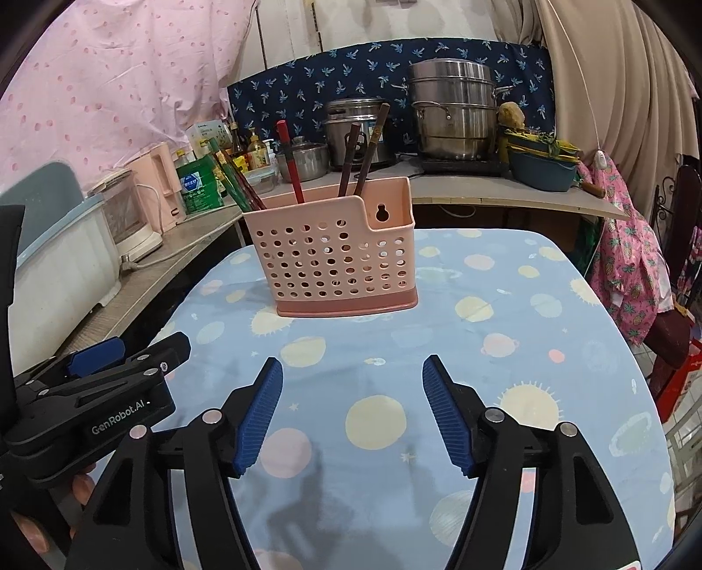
Give the depth of pixel (487,219) relative to the camera. In mm, please. Roughly is fine. Answer: 660 millimeters
Which lies at the greater depth: pixel (269,323) or pixel (273,457)? Answer: Pixel (269,323)
How much distance separates the camera from pixel (486,276) (mm)? Roughly is fine. Answer: 356 millimeters
